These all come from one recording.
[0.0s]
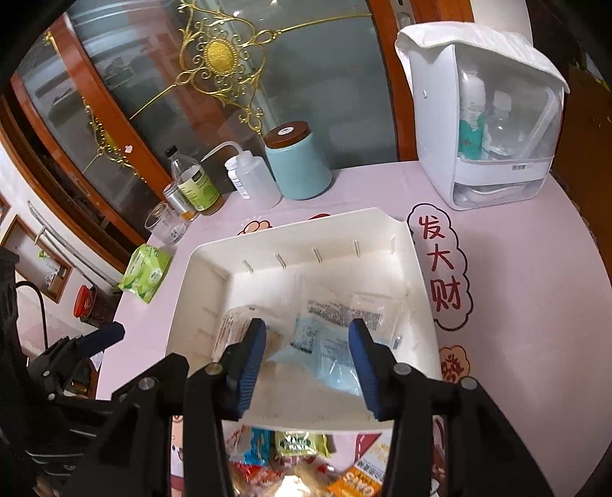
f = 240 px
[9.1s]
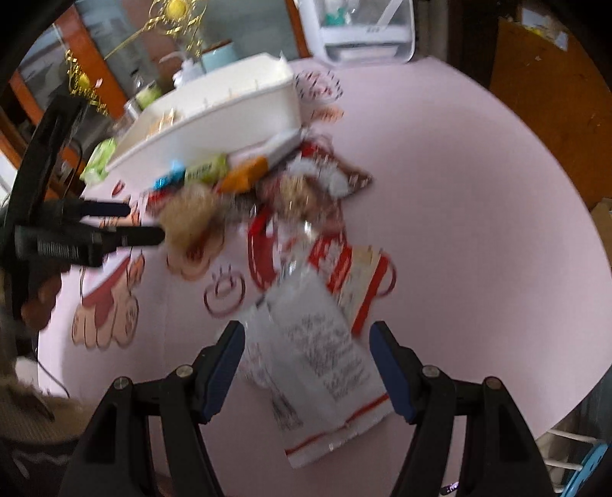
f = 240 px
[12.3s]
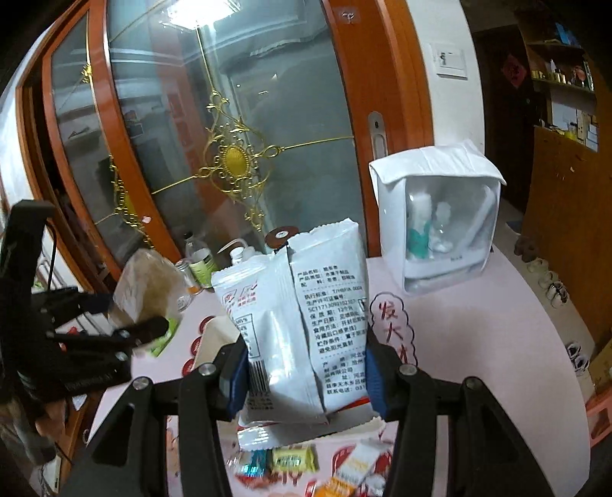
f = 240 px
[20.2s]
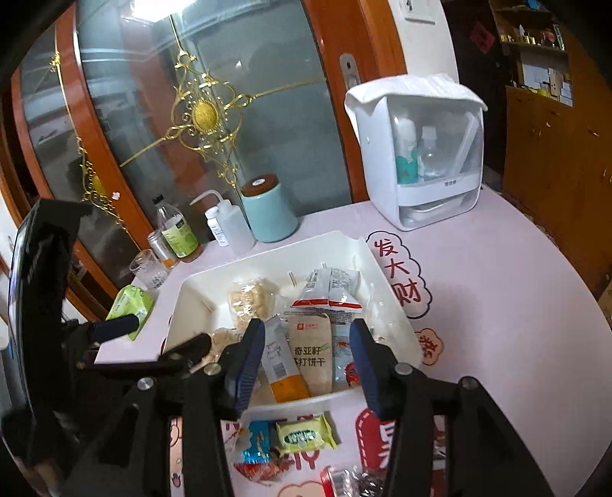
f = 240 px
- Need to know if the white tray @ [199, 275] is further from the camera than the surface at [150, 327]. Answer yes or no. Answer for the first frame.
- no
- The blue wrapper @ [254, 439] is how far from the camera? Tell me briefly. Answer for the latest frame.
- 200mm or so.
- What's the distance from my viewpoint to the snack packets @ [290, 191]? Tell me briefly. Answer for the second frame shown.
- 194mm or so.
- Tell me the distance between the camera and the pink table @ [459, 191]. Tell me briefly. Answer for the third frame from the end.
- 198mm.
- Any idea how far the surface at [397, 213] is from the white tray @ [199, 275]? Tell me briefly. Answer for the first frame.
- Close to 330mm.
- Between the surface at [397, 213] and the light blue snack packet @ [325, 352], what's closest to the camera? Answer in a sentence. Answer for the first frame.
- I'd say the light blue snack packet @ [325, 352].
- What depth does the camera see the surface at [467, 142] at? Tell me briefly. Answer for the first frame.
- Around 233mm.
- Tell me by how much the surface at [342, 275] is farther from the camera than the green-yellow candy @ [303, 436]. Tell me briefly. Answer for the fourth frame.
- 125mm behind.
